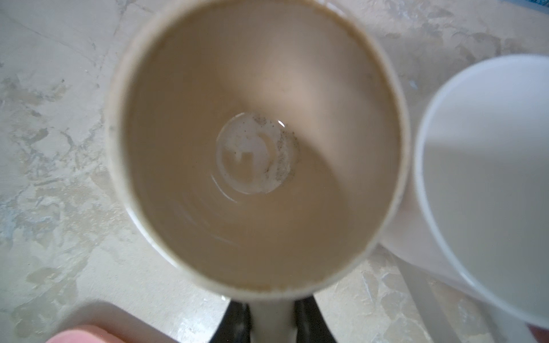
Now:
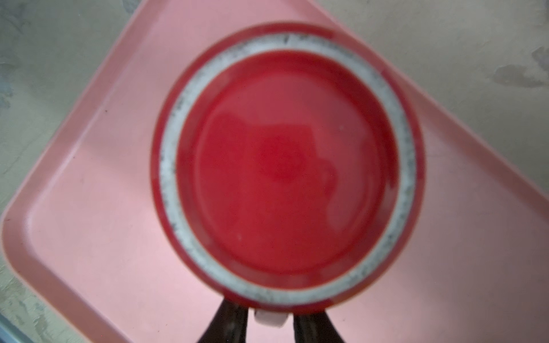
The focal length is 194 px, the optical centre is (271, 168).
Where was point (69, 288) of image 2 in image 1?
out of view
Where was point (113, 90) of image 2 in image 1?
out of view
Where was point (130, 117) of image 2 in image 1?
out of view
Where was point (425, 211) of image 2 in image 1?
out of view
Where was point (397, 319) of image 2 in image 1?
out of view
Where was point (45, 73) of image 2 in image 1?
out of view
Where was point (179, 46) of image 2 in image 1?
out of view
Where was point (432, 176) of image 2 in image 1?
out of view
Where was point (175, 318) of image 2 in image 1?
out of view
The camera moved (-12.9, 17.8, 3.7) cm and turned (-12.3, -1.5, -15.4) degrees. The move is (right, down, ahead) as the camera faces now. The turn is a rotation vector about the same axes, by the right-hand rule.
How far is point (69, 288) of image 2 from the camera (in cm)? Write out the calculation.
Match in image 1: out of view, so can't triangulate
Depth ≈ 14.9 cm
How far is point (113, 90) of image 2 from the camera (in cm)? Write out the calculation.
Match in image 1: out of view, so can't triangulate
Depth ≈ 14.3 cm
